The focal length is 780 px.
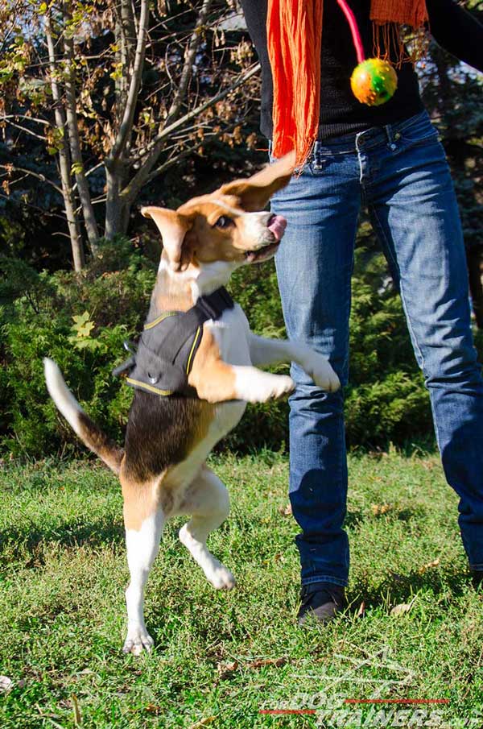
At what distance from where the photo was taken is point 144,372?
9.05 feet

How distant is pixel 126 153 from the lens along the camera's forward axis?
790 cm

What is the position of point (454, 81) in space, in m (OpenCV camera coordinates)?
(2.74, -3.64, 9.98)

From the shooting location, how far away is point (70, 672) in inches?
110

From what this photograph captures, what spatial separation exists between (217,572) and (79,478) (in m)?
2.69

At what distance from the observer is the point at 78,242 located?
798 centimetres

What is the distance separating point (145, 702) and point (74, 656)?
46 centimetres

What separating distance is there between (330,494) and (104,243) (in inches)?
179

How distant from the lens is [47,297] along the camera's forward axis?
21.9 ft

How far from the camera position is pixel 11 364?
6.40 m

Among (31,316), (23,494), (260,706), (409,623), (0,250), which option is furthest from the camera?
(0,250)

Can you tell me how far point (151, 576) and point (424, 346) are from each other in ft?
5.28

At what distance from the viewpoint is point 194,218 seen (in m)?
2.69

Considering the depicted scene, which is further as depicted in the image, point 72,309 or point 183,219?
point 72,309

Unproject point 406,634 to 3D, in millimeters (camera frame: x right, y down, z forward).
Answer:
(610, 999, 2875)

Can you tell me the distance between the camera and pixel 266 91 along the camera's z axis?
3215 mm

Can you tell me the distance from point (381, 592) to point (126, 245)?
15.1 feet

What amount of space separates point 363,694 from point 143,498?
1.02 m

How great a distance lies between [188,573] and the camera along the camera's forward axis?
3594 millimetres

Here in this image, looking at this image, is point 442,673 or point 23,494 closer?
point 442,673

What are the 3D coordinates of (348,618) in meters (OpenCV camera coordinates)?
(0.42, 0.99, 3.02)

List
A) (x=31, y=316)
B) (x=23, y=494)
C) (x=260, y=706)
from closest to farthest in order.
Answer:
(x=260, y=706)
(x=23, y=494)
(x=31, y=316)

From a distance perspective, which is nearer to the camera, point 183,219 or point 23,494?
point 183,219
